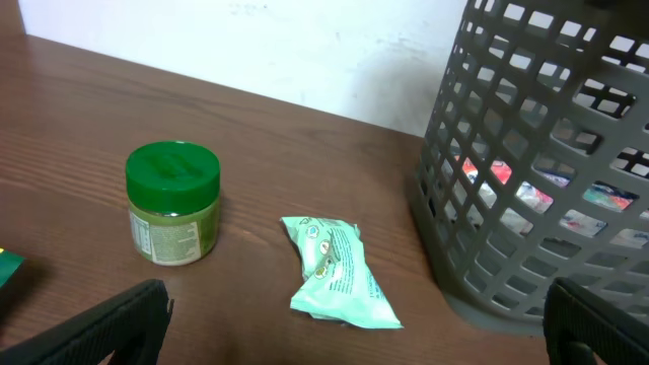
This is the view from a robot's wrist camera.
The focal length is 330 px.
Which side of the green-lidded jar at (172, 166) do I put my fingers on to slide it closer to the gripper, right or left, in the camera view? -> Left
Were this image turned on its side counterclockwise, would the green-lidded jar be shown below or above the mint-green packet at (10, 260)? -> Above
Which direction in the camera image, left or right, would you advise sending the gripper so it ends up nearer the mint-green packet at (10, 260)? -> Left
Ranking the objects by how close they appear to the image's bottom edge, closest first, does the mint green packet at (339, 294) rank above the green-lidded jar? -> Yes
